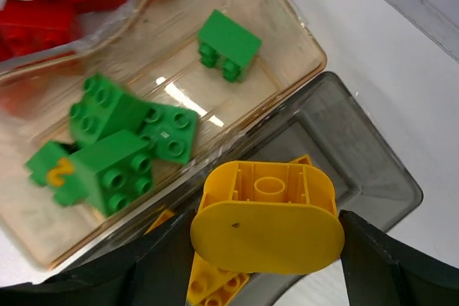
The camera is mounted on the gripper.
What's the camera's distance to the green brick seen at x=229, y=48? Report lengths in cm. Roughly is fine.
18 centimeters
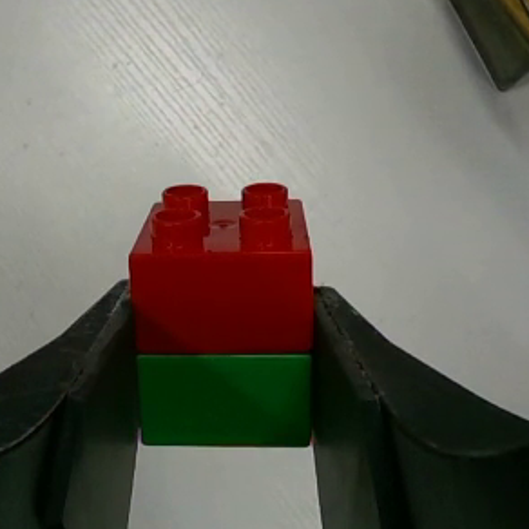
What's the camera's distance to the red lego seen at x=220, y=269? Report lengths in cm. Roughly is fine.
12 centimeters
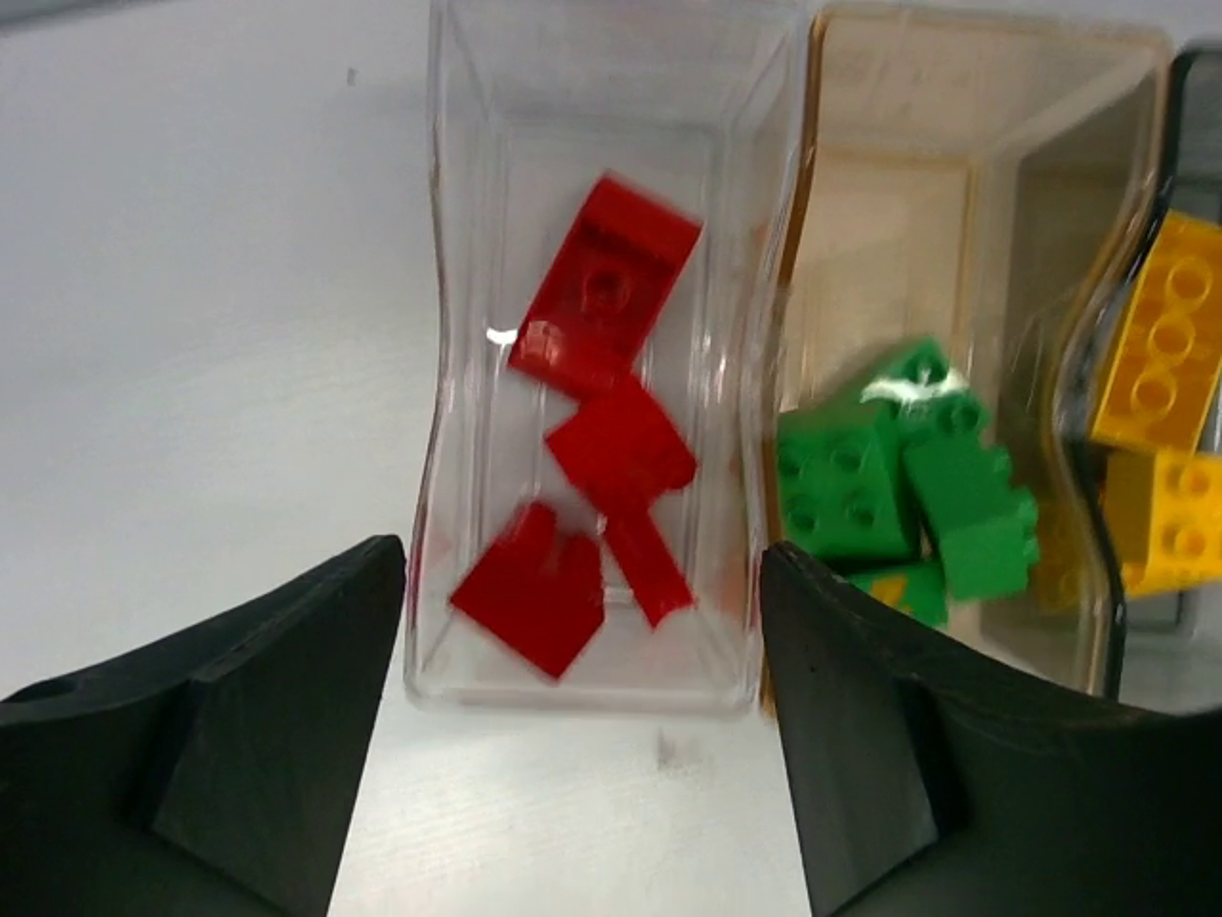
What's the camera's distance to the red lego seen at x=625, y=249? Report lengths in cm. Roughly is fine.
20 centimeters
